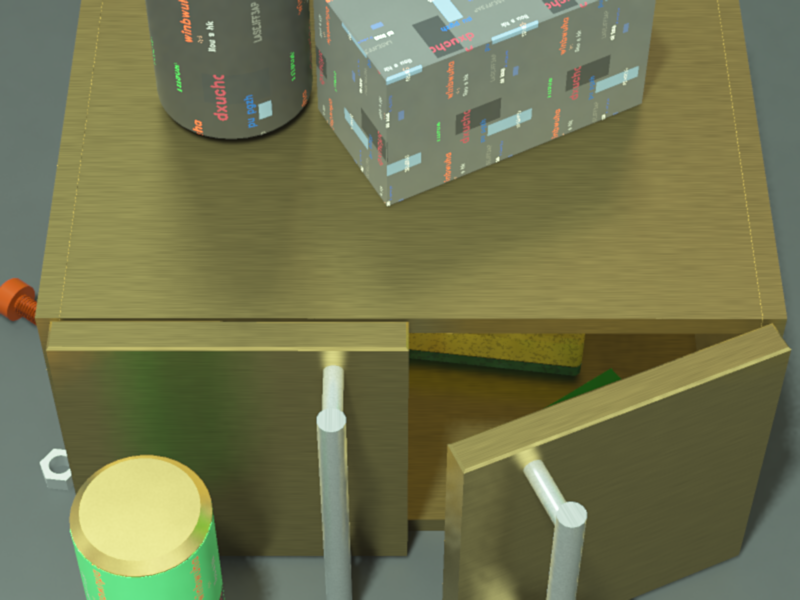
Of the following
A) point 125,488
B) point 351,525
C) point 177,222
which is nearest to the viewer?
point 125,488

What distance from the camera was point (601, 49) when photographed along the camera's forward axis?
803mm

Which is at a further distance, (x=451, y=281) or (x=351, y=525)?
(x=351, y=525)

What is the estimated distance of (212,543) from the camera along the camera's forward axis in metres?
0.752

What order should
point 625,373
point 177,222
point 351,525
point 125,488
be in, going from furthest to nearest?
point 625,373, point 351,525, point 177,222, point 125,488

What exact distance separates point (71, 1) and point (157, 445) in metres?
0.378

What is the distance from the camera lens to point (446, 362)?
0.940 meters

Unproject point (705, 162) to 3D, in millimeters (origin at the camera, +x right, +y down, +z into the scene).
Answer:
(126, -57, 823)

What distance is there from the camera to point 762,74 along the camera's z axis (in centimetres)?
107.2

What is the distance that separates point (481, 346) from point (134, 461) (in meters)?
0.223

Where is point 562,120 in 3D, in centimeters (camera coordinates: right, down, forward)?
(6.7, -7.4, 82.4)

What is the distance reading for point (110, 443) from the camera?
2.667 ft

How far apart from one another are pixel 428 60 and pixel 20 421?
29.4 cm

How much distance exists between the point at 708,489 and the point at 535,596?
0.084 meters

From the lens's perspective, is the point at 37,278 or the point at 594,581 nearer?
the point at 594,581

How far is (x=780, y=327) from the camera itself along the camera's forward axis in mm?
776

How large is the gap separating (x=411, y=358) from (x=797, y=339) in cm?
18.7

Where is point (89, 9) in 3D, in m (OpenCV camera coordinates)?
(-0.137, -0.128, 0.879)

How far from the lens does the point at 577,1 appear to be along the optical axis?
778 millimetres

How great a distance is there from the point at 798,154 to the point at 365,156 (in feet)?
1.040

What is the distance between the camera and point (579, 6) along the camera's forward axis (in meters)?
0.777

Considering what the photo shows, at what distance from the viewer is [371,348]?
0.764 meters
